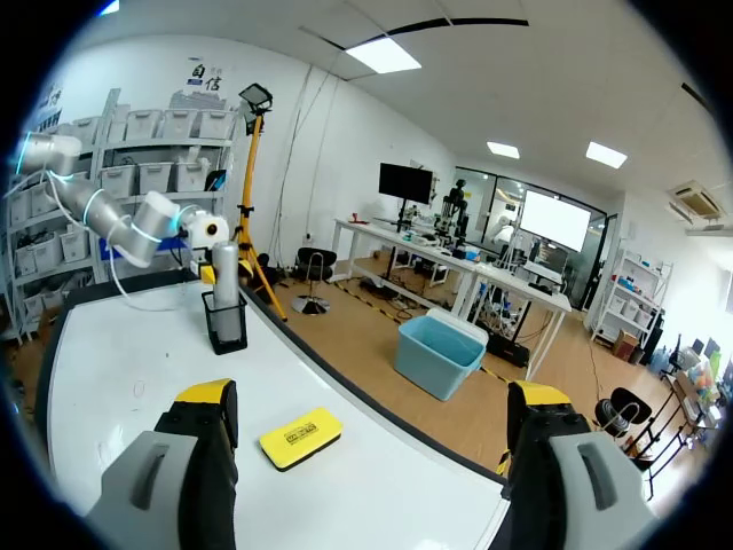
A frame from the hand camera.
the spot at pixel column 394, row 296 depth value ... 2.80 m.
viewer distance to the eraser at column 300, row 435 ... 0.25 m.
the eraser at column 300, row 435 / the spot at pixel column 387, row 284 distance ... 2.40 m.
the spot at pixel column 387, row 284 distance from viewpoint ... 2.63 m.
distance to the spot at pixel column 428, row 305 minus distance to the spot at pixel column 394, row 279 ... -0.95 m.
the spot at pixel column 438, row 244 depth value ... 2.24 m.
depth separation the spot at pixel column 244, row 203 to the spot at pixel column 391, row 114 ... 1.59 m.
